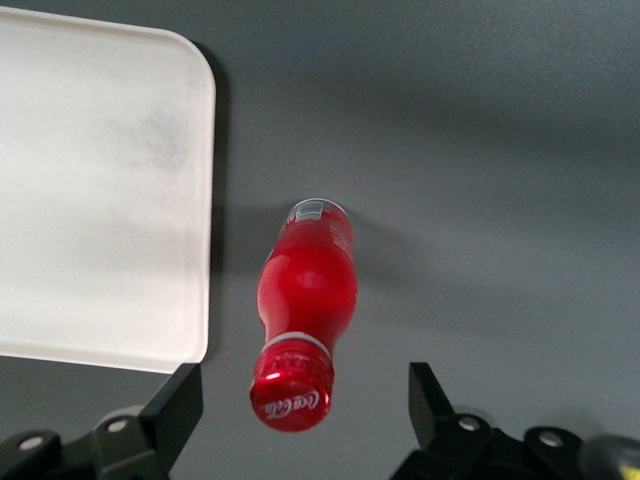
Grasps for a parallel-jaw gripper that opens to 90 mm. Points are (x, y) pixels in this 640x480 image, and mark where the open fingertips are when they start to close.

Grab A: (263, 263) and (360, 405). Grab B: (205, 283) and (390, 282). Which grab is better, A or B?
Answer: A

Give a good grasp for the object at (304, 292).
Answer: [[233, 326], [361, 337]]

